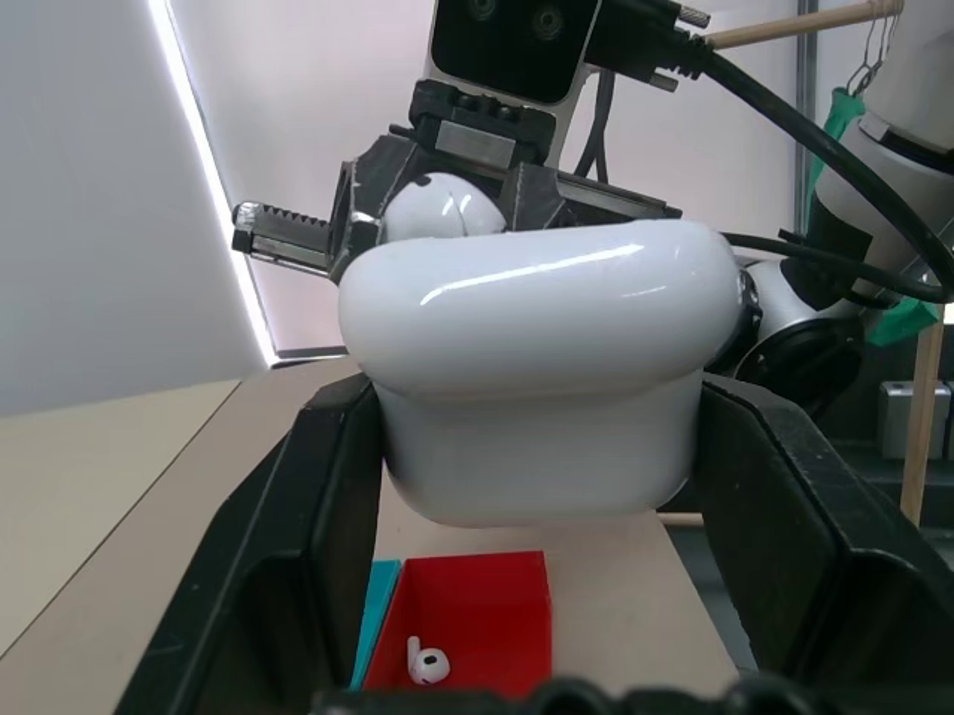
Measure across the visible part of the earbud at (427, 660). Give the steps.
True span ≈ 1.9 cm
Edge pixels: (407, 660), (447, 660)
Span in the image = 447 - 407 = 40 px
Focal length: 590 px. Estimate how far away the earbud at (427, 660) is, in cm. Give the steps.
Depth = focal length · true span / span in the image = 590 · 1.9 / 40 = 28.0 cm
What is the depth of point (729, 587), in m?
0.081
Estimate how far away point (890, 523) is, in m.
0.061
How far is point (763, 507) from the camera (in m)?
0.072
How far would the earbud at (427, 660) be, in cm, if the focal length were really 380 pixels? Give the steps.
Depth = focal length · true span / span in the image = 380 · 1.9 / 40 = 18.1 cm
